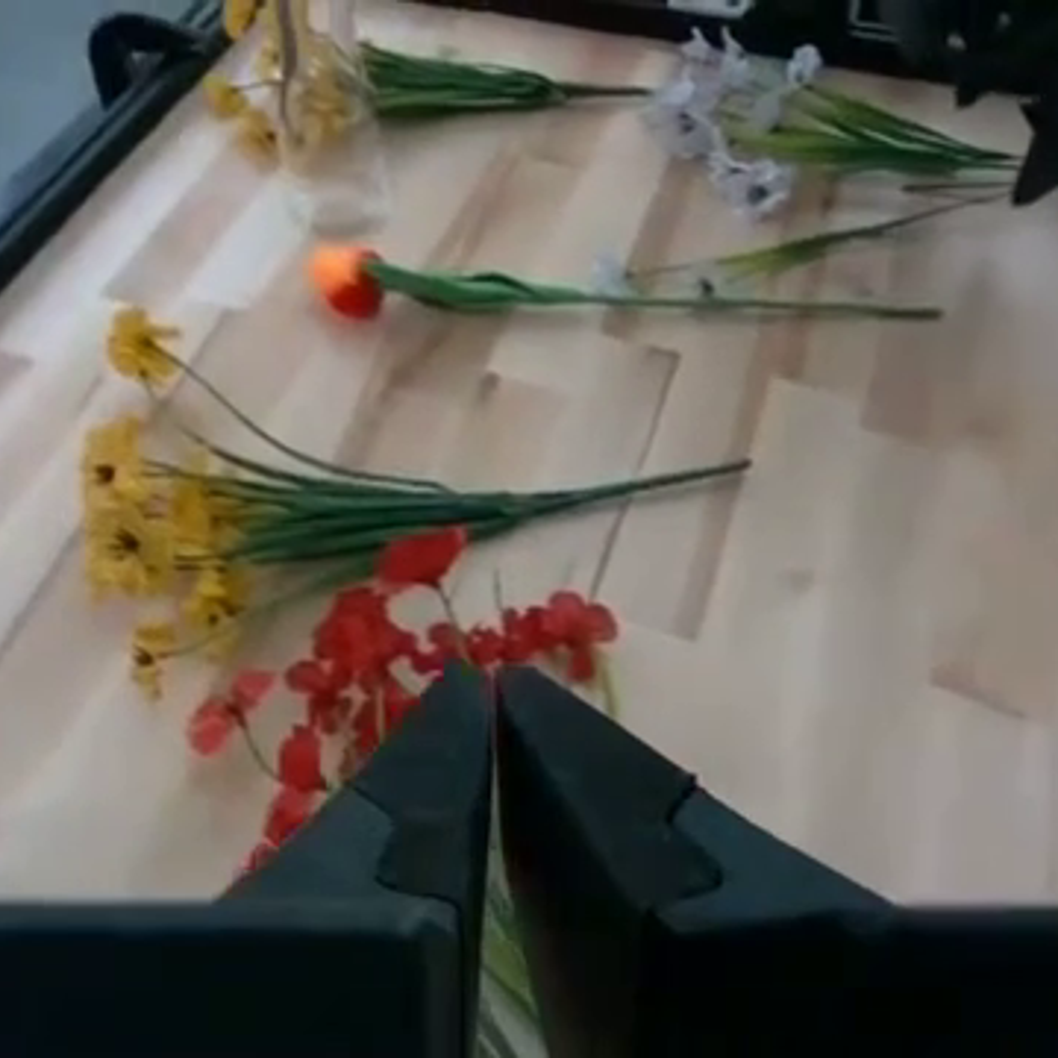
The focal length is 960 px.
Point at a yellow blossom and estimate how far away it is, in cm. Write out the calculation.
Pixel: (145, 362)
Opposite edges: (114, 332), (177, 364)
Span in pixels = sqrt((177 - 114)^2 + (364 - 332)^2) = 71 px
Real span ≈ 3.2 cm
Distance = focal length * real span / span in pixels = 960 * 3.2 / 71 = 43.3 cm
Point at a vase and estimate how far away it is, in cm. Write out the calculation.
Pixel: (321, 101)
Opposite edges: (278, 123), (370, 108)
Span in pixels = sqrt((370 - 278)^2 + (123 - 108)^2) = 93 px
Real span ≈ 4.9 cm
Distance = focal length * real span / span in pixels = 960 * 4.9 / 93 = 50.6 cm
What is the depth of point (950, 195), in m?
0.525
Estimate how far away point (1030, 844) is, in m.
0.328
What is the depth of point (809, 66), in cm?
58.2
